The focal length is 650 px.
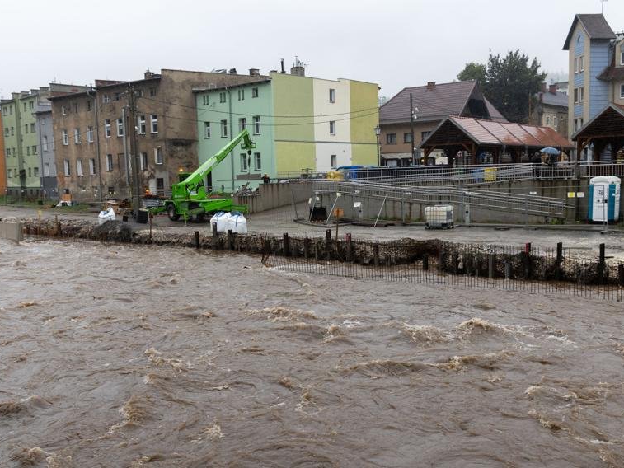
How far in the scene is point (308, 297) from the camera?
19.8m

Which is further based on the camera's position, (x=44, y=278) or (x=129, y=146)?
(x=129, y=146)

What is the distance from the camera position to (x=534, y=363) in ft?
42.6

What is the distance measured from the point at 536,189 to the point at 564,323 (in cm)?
1834

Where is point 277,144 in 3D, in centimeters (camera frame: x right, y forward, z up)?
(-272, 5172, 705)

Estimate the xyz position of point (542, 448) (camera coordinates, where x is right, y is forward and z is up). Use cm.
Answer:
(339, 947, -315)

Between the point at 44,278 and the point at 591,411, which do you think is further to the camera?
the point at 44,278

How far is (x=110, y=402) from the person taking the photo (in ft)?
38.9

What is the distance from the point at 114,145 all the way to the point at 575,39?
133 ft

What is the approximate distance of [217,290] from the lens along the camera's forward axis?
21.6 metres

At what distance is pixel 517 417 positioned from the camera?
1057 centimetres

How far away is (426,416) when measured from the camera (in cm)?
1079

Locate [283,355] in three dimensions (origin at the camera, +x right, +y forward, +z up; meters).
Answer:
(-0.62, 14.19, -2.63)

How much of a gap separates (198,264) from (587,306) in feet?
51.7

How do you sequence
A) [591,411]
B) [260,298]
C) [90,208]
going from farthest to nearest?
[90,208], [260,298], [591,411]

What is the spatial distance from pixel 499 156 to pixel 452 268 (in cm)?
2299

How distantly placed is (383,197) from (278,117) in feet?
57.9

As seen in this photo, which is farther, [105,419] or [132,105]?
[132,105]

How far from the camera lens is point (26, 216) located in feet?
176

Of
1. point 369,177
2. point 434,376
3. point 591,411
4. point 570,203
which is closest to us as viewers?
point 591,411

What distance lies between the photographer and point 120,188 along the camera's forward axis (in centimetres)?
6014

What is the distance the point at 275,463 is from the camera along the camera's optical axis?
9.40 m

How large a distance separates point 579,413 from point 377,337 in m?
5.55
